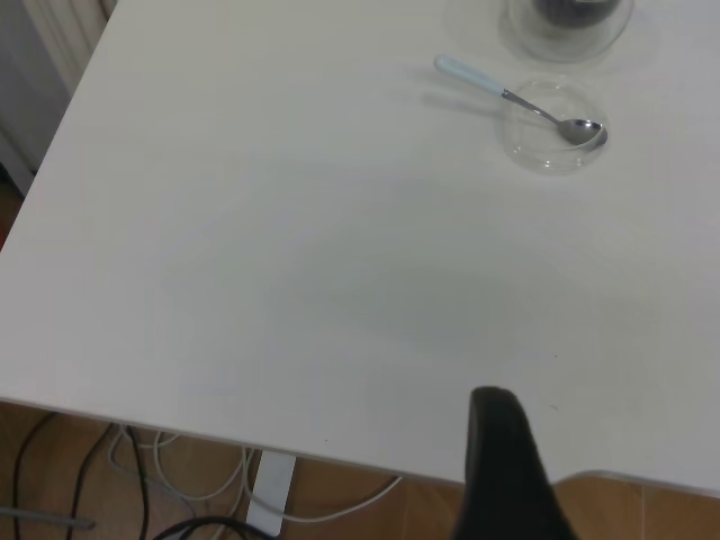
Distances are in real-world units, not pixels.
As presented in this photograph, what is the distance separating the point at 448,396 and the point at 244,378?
0.139m

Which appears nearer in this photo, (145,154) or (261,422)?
(261,422)

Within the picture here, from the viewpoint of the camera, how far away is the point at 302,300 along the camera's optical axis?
498mm

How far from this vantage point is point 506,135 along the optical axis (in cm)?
55.9

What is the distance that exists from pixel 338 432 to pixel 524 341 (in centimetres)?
14.4

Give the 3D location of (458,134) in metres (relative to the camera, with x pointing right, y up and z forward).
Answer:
(0.074, 0.117, 0.561)

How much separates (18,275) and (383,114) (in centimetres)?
30.6

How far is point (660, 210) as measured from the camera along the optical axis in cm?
52.8

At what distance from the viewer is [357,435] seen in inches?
17.87

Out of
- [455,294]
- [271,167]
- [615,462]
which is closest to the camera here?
[615,462]

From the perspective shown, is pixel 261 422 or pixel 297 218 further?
pixel 297 218

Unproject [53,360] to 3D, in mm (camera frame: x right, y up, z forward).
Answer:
(-217, -57, 481)

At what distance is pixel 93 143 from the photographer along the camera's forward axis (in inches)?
22.03

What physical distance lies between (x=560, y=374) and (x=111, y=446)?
3.172 feet

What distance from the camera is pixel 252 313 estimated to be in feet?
1.620

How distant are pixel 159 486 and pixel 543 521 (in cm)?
120.4

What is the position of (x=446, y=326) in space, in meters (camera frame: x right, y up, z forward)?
(0.056, -0.035, 0.488)

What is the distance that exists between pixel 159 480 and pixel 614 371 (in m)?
0.928

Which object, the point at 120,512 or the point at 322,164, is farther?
the point at 120,512

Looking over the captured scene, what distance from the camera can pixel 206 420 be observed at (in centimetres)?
46.0

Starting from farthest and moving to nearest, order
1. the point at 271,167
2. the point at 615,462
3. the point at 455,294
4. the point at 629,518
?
the point at 629,518 → the point at 271,167 → the point at 455,294 → the point at 615,462

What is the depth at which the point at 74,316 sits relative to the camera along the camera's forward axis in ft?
1.623

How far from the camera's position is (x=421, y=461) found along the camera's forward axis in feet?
1.463
